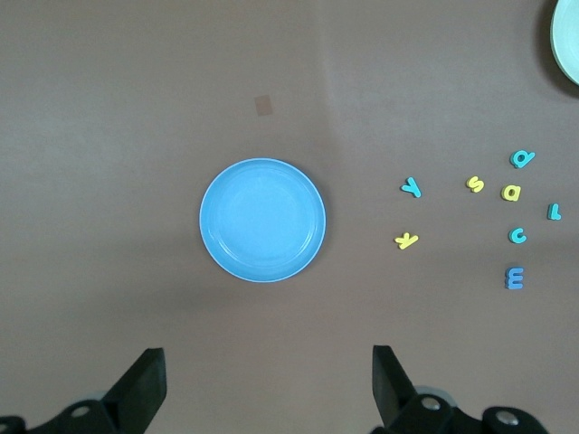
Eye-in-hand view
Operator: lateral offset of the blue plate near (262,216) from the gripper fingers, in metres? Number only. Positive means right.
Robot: -0.038
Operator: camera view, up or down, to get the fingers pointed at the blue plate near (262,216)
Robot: up
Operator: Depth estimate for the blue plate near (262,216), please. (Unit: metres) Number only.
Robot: 0.568
